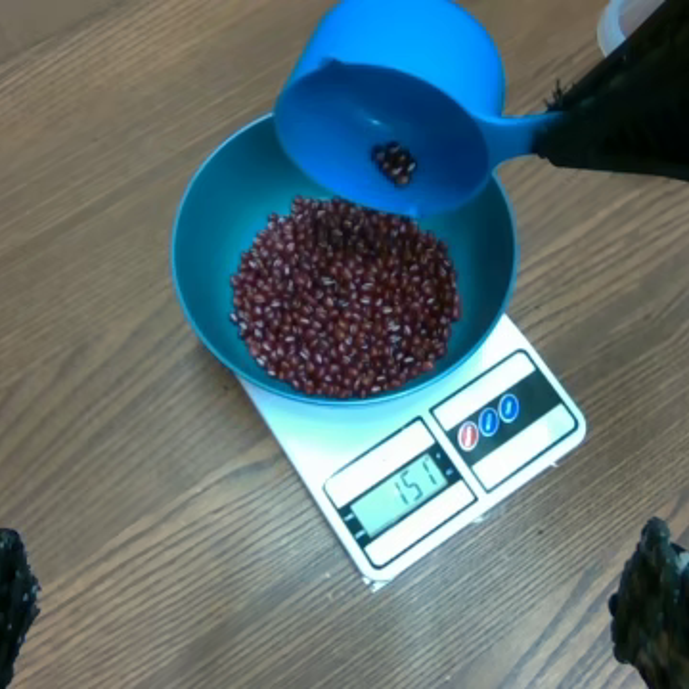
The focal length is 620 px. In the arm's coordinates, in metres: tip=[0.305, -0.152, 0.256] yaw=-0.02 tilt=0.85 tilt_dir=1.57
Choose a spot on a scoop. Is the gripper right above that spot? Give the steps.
Scoop: at (393, 106)
Going straight down, the gripper lands at: (345, 593)
Gap right in the image ≈ 0.020 m
Gap up in the image ≈ 0.170 m
Image right, in the arm's axes = (cos(yaw), sin(yaw)) = (cos(-0.02), sin(-0.02)) = (1.000, -0.020)
Image up, in the arm's axes = (-sin(yaw), cos(yaw)) = (0.020, 1.000)
Move = gap right × image right + gap up × image up = 0.020 × (1.000, -0.020) + 0.170 × (0.020, 1.000) = (0.023, 0.170) m
New position = tip + move = (0.305, -0.152) + (0.023, 0.170) = (0.328, 0.018) m
Distance to move = √(0.023² + 0.170²) = 0.172 m
Lined up (within 0.02 m)? 0.172 ≥ 0.02, so no
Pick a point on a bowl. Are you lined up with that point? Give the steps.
Bowl: at (201, 288)
Going straight down, the gripper lands at: (345, 593)
Gap right in the image ≈ -0.074 m
Gap up in the image ≈ 0.146 m
Image right, in the arm's axes = (cos(yaw), sin(yaw)) = (cos(-0.02), sin(-0.02)) = (1.000, -0.020)
Image up, in the arm's axes = (-sin(yaw), cos(yaw)) = (0.020, 1.000)
Move = gap right × image right + gap up × image up = -0.074 × (1.000, -0.020) + 0.146 × (0.020, 1.000) = (-0.071, 0.147) m
New position = tip + move = (0.305, -0.152) + (-0.071, 0.147) = (0.234, -0.005) m
Distance to move = √((-0.071)² + 0.147²) = 0.163 m
Lined up (within 0.02 m)? 0.163 ≥ 0.02, so no
